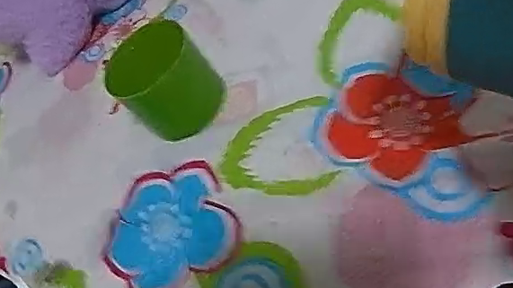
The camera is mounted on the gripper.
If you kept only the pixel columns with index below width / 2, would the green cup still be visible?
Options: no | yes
yes

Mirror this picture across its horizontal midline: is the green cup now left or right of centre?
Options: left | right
left

